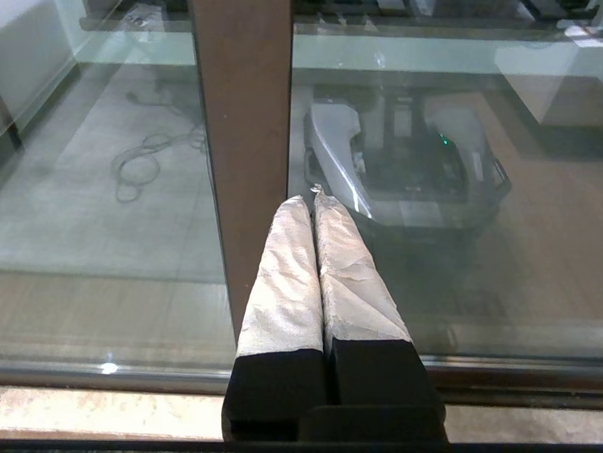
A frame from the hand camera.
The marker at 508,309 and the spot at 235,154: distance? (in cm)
I can't tell, because I don't see any marker.
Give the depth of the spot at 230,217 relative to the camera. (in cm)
Roughly 46.2 cm.
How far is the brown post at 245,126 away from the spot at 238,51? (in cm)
Roughly 7.0 cm.
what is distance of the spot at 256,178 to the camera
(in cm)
Roughly 42.4 cm.
